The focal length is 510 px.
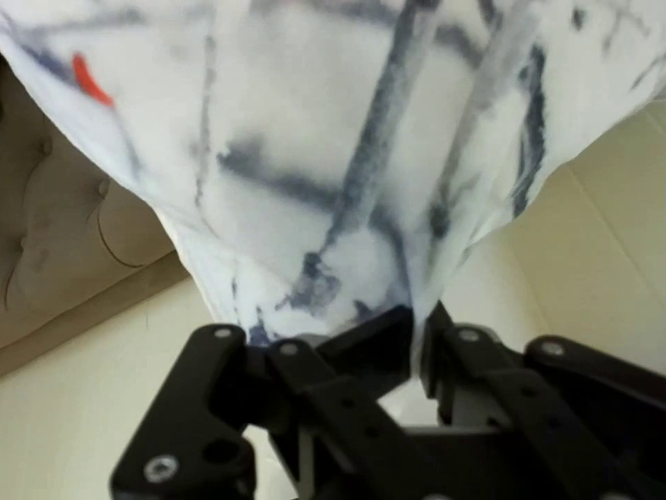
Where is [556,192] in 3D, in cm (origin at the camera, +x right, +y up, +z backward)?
(21.2, 5.4, -49.1)

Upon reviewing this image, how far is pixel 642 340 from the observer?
1.349 feet

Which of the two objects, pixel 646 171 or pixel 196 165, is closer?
pixel 196 165

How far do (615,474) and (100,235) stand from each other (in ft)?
2.04

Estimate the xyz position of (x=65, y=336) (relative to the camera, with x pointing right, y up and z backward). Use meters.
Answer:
(-0.415, -0.134, -0.777)

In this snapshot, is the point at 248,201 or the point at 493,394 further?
the point at 248,201

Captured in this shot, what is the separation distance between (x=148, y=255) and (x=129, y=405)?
0.22 meters

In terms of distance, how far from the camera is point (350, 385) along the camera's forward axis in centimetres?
10.2

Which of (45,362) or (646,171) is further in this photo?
(45,362)

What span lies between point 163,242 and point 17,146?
0.29 m

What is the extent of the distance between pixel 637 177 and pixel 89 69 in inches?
18.49

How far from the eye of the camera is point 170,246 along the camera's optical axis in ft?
2.03

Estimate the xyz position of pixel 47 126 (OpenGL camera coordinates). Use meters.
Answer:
(-0.390, 0.168, -0.685)

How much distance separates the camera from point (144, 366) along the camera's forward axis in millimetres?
696

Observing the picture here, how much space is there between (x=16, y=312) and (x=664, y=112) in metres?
0.78

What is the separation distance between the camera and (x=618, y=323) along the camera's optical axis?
42.4 cm

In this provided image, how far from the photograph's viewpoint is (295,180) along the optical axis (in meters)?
0.14

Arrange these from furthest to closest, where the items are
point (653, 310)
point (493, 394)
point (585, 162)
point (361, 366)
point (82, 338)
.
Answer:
point (82, 338) → point (585, 162) → point (653, 310) → point (361, 366) → point (493, 394)

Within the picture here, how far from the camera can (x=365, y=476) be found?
78mm

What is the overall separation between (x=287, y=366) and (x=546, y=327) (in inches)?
15.34

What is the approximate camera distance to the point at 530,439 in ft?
0.28

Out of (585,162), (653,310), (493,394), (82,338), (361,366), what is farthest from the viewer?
(82,338)

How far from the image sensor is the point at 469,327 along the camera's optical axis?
13.3 centimetres
